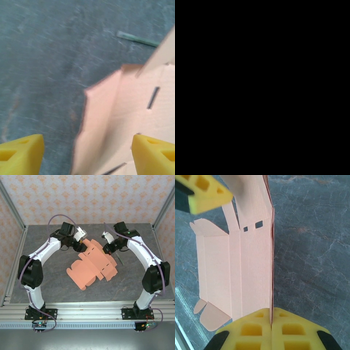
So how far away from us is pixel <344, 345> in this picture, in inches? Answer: 8.8 in or so.
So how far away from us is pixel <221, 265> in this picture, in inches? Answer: 10.5 in or so.
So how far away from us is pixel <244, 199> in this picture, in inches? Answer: 5.7 in or so.
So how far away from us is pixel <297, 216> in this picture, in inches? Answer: 10.9 in or so.
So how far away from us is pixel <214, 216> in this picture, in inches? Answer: 14.0 in or so.
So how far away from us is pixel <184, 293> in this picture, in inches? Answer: 14.4 in or so.
